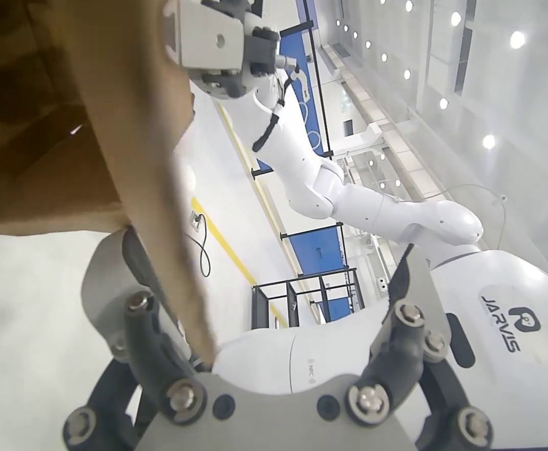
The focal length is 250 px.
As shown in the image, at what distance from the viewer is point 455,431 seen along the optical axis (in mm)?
54

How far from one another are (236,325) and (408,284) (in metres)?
2.14

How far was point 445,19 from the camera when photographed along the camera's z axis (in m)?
3.71

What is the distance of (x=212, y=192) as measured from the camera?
7.266 ft

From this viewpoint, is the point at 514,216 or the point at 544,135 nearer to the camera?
the point at 544,135

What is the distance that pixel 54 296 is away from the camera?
0.26m

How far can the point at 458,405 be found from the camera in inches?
2.40

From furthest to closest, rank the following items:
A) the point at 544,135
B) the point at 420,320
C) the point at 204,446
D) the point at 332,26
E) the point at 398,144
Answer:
the point at 332,26, the point at 398,144, the point at 544,135, the point at 420,320, the point at 204,446

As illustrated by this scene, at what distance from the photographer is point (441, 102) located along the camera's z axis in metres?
4.33

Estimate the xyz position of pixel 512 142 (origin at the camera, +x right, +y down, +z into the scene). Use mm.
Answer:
(3375, -1182, 3231)

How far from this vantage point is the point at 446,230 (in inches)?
17.57

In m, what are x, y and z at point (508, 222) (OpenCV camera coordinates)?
(3.633, -0.053, 3.544)

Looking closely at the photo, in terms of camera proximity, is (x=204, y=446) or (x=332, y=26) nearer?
(x=204, y=446)

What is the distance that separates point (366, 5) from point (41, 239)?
7.50 m

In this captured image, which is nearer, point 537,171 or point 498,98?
point 537,171

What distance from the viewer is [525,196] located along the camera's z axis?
323.5 centimetres

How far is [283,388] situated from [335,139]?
6379 mm

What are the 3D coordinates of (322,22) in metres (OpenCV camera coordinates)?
(1.214, -5.068, 6.023)

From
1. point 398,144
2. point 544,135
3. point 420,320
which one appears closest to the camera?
point 420,320

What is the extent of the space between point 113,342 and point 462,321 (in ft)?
1.25

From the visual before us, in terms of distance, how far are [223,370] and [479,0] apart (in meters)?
5.18

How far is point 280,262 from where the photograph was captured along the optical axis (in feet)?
13.25

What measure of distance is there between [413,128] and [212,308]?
5513 mm
